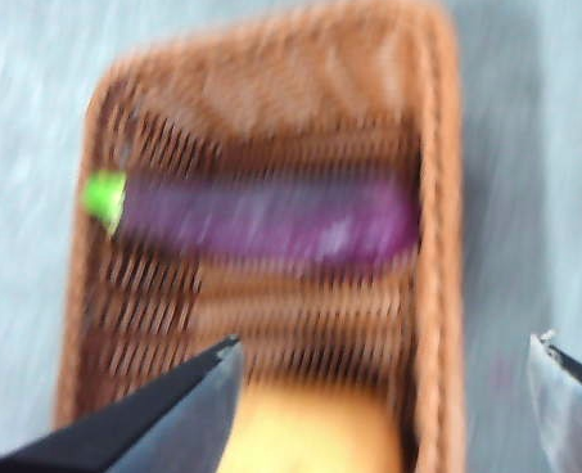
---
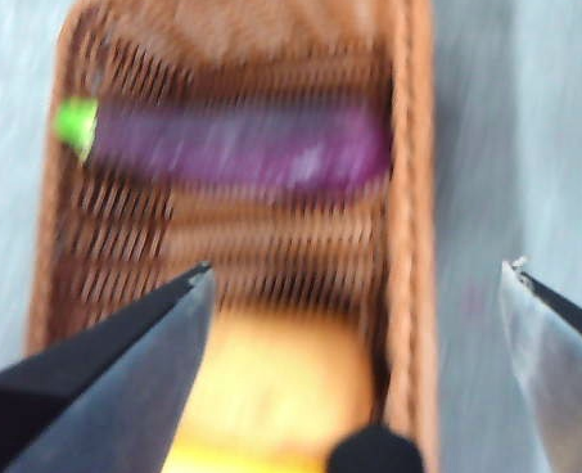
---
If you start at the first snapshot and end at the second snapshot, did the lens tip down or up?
Down
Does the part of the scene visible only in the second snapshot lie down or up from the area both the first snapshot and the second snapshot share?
Down
